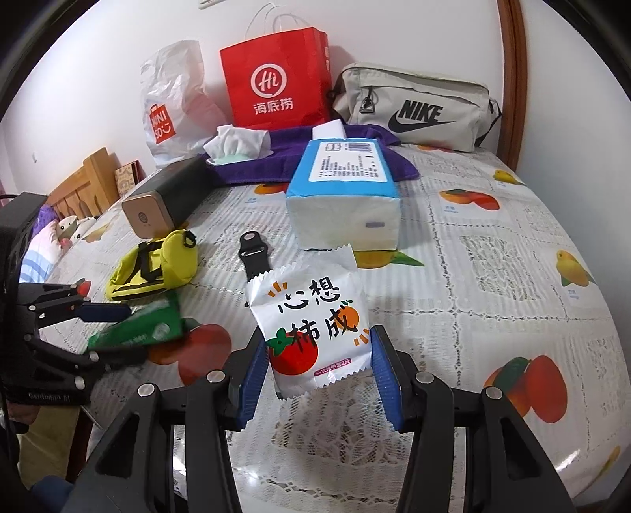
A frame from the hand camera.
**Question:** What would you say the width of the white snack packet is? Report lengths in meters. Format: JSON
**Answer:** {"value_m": 0.051}

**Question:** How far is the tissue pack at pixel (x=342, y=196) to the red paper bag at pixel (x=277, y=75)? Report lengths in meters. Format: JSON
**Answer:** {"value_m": 0.439}

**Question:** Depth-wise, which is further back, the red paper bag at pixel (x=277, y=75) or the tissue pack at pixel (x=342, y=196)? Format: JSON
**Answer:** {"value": "red paper bag"}

